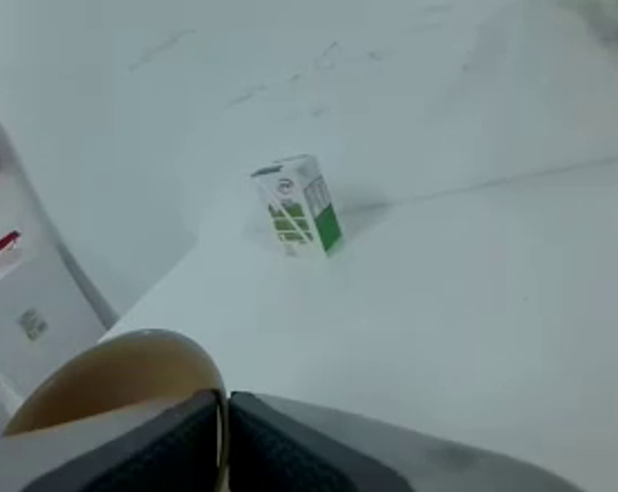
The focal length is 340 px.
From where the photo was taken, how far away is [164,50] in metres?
0.395

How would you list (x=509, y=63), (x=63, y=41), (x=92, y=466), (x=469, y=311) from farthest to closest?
(x=63, y=41)
(x=509, y=63)
(x=469, y=311)
(x=92, y=466)

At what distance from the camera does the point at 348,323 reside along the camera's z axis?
0.274 meters

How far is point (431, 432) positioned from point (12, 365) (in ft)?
2.573

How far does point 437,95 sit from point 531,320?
0.853 feet

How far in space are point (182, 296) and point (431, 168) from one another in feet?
1.122

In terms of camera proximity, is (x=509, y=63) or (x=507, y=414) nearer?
(x=507, y=414)

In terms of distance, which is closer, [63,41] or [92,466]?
[92,466]

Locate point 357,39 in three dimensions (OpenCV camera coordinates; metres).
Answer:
(0.062, -0.229, 0.349)

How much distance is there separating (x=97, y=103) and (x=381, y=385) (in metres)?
0.566

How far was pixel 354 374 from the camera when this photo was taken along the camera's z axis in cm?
22.6

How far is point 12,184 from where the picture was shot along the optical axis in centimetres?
59.3

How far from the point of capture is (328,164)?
1.427 feet

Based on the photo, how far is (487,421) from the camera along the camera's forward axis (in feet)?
0.556

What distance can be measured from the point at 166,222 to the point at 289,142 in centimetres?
27.2

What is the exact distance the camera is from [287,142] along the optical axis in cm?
43.1

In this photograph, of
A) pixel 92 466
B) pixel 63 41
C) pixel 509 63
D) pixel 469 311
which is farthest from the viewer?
pixel 63 41

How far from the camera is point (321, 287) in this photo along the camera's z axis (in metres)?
0.329

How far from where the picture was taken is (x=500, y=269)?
272mm

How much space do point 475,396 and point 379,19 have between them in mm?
361

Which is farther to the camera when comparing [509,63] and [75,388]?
[509,63]

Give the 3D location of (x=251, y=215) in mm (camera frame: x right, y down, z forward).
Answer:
(-85, -46, 504)

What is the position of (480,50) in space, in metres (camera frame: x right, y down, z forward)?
(0.191, -0.203, 0.327)
